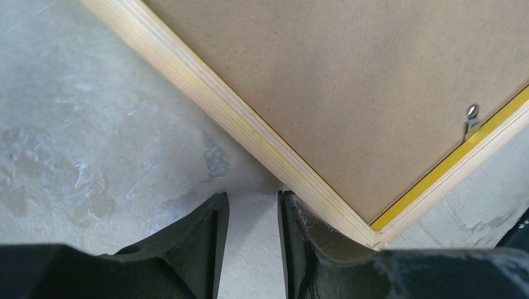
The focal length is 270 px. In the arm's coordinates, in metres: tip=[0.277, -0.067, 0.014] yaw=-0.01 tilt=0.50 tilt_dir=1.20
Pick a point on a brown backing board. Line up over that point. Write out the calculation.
Brown backing board: pixel (360, 74)
Spot straight below the gripper: (253, 192)
Gap right in the image ≈ 0.054 m
Gap up in the image ≈ 0.066 m
Image right, in the arm's axes = (cos(yaw), sin(yaw)) = (cos(-0.01), sin(-0.01)) = (1.000, -0.010)
Image up, in the arm's axes = (-sin(yaw), cos(yaw)) = (0.010, 1.000)
Move = gap right * image right + gap up * image up = 0.054 * (1.000, -0.010) + 0.066 * (0.010, 1.000) = (0.055, 0.065) m
New position = tip + move = (0.277, -0.067) + (0.055, 0.065) = (0.332, -0.002) m
Distance to move = sqrt(0.055^2 + 0.065^2) = 0.085 m
Already lined up (within 0.02 m)? 0.085 >= 0.02, so no
